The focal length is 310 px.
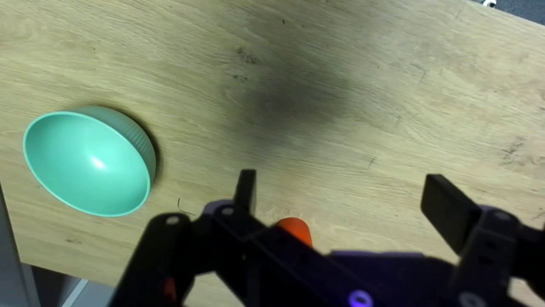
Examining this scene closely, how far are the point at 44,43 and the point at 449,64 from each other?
0.453 m

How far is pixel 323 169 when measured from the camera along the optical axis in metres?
0.417

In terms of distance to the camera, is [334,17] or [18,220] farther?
[18,220]

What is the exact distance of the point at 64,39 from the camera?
35.7 centimetres

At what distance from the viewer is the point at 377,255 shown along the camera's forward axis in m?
0.097

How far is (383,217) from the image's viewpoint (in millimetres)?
452

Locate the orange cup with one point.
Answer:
(296, 230)

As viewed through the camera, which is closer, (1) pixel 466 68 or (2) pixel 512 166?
(1) pixel 466 68

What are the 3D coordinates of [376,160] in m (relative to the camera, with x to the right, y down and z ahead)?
(0.131, 0.007, 0.400)

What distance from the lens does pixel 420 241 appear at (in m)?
0.469

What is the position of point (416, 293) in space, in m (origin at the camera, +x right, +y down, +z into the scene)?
(0.037, 0.036, 0.081)

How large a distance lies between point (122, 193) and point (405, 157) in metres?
0.375

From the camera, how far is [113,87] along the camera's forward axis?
0.382 m

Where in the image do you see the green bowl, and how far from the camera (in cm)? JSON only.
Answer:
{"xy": [87, 164], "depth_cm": 42.5}

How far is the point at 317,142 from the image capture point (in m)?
0.395

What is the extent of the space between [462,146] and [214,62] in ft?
1.016

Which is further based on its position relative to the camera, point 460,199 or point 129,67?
point 129,67

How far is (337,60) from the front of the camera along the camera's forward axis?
0.337 metres

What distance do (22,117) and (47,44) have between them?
123 millimetres
